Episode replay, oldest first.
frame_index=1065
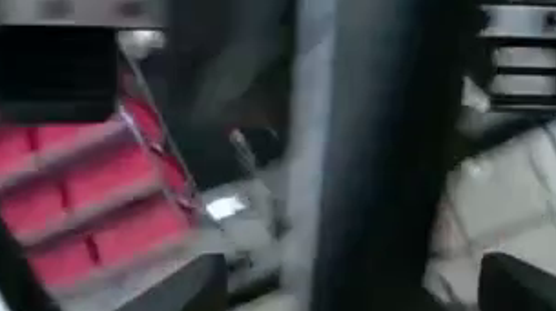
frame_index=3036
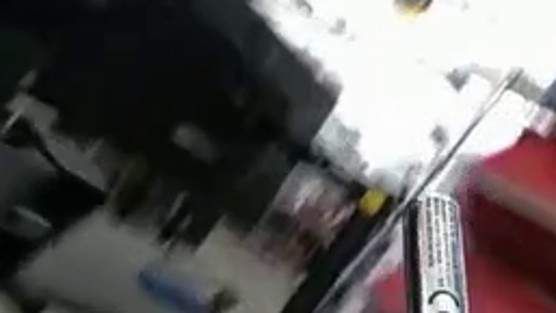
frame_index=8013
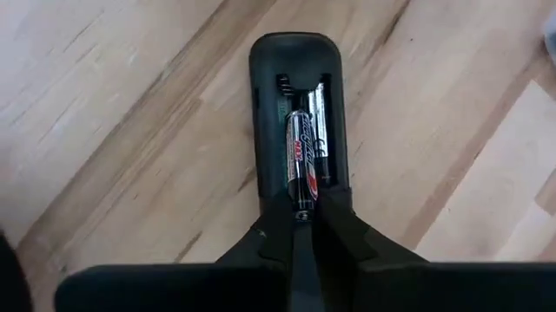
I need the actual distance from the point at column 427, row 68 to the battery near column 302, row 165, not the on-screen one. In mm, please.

Approx. 94 mm.

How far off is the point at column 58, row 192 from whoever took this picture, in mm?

Approx. 115 mm.

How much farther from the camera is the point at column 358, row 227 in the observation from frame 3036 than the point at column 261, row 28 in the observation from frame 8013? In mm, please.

1135 mm.

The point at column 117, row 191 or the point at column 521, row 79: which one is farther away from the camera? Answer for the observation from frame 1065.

The point at column 117, row 191.

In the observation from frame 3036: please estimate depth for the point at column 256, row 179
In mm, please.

Approx. 1449 mm.

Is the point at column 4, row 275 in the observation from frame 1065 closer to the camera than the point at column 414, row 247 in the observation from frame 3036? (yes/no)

No.

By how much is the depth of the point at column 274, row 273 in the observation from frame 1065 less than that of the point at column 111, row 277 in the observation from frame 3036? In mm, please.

222 mm.

